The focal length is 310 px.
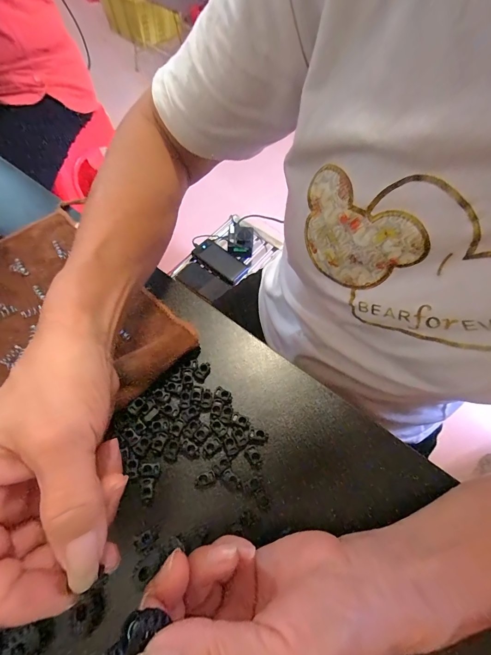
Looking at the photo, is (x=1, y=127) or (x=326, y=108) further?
(x=1, y=127)

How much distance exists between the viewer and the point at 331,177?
0.740ft

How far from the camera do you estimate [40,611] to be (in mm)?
121

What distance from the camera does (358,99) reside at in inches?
7.53

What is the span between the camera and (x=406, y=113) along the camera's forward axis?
7.06 inches

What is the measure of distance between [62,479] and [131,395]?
12.1 cm

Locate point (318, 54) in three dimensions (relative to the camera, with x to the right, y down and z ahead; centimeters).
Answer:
(4.5, -17.0, 19.2)

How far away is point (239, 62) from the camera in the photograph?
0.217 m

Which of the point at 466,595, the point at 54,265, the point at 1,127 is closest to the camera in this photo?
the point at 466,595

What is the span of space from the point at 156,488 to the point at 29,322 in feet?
0.612

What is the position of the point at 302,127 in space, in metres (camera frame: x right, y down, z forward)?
(0.040, -0.141, 0.217)

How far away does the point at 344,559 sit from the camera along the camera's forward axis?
0.530ft

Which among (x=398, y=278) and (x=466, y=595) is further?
(x=398, y=278)

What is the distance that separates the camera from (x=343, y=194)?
22.1 centimetres

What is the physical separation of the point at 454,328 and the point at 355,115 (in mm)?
157

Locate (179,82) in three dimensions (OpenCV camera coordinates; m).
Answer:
(-0.051, -0.190, 0.240)

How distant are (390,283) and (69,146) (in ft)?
3.215

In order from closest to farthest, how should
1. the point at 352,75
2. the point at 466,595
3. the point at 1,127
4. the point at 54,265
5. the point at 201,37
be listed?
the point at 466,595 < the point at 352,75 < the point at 201,37 < the point at 54,265 < the point at 1,127

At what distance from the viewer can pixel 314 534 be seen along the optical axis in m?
0.185

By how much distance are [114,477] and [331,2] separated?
0.935 ft

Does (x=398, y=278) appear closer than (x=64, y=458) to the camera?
No

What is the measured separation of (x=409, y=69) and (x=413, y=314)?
0.150 meters

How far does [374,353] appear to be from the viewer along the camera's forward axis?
11.45 inches
